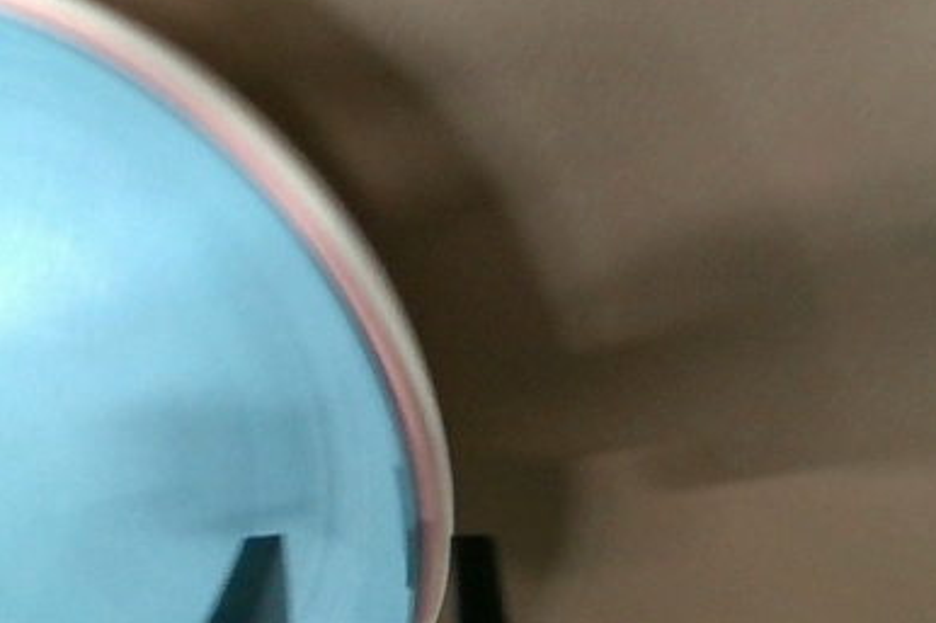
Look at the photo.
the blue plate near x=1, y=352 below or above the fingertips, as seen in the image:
above
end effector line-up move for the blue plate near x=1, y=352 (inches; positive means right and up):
-2.9, 1.4
